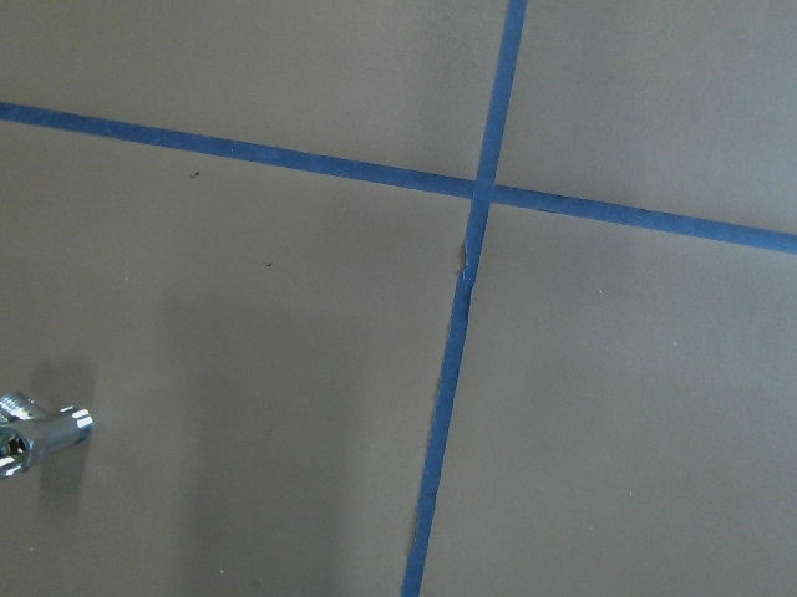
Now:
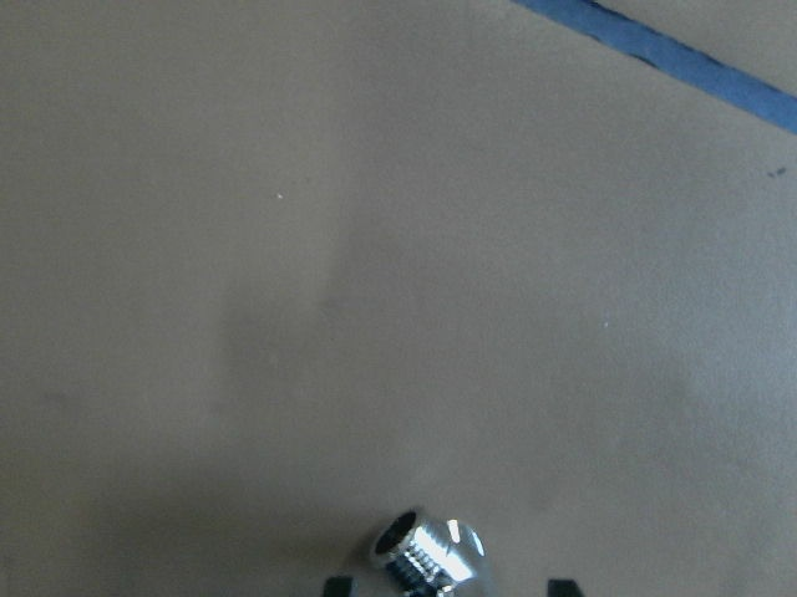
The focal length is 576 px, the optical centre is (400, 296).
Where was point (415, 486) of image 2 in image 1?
[49, 391]
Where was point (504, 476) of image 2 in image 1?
[96, 375]
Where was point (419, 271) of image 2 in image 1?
[23, 274]
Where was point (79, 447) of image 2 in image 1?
out of view
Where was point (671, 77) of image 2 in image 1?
[127, 140]
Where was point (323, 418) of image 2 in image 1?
out of view
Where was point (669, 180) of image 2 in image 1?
[140, 194]
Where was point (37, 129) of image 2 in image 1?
out of view
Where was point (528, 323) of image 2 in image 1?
[86, 288]
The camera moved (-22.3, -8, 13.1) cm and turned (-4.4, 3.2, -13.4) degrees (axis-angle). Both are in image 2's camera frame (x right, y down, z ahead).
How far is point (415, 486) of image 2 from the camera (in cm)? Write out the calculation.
Match in image 1: (49, 391)
Lens distortion: small
Corrected for the turn = (49, 391) rotated by (4.4, -3.2, 13.4) degrees = (-3, 259)
Shift in x = -3 − 415 = -418 px
Pixels from centre = -3 − 400 = -403 px
Depth = (focal length × move right − pixels from centre × move ahead) ÷ shift = (576 × (-22.3) − (-403) × 13.1) ÷ (-418) = (-12844.8 − (-5279.3)) ÷ (-418) = -7565.5 ÷ (-418) = 18.1 cm
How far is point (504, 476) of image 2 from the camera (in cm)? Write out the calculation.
Match in image 1: (96, 375)
Lens distortion: small
Corrected for the turn = (96, 375) rotated by (4.4, -3.2, 13.4) degrees = (50, 254)
Shift in x = 50 − 504 = -454 px
Pixels from centre = 50 − 400 = -350 px
Depth = (focal length × move right − pixels from centre × move ahead) ÷ shift = (576 × (-22.3) − (-350) × 13.1) ÷ (-454) = (-12844.8 − (-4585)) ÷ (-454) = -8259.8 ÷ (-454) = 18.2 cm
